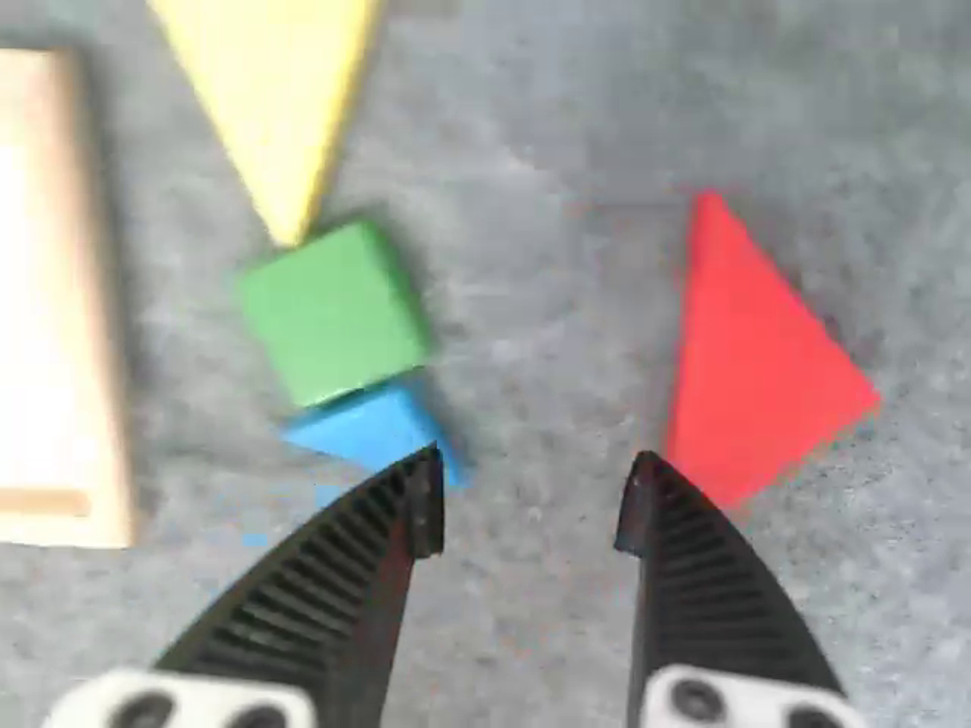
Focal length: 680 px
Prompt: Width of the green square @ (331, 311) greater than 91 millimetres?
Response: No.

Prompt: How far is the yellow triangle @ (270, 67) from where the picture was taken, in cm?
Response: Approximately 14.4 centimetres.

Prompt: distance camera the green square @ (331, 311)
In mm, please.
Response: Approximately 163 millimetres.

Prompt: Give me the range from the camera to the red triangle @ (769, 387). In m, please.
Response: Approximately 0.181 metres.

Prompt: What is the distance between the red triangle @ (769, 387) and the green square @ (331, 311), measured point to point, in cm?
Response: Approximately 11.4 centimetres.

